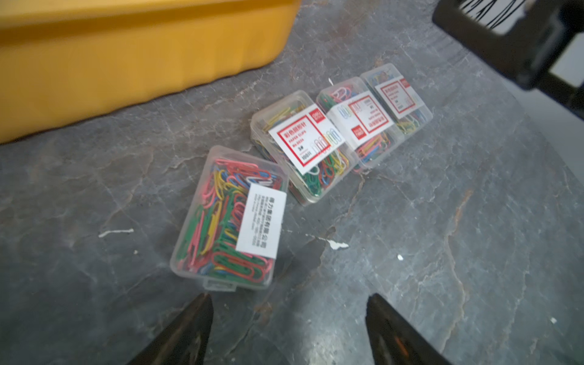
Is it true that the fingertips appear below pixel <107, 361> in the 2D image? no
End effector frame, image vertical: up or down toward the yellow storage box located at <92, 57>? up
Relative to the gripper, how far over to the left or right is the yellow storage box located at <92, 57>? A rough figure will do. 87 mm left
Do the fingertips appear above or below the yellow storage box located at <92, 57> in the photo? below
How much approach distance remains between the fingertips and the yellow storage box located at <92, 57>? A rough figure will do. 41 mm
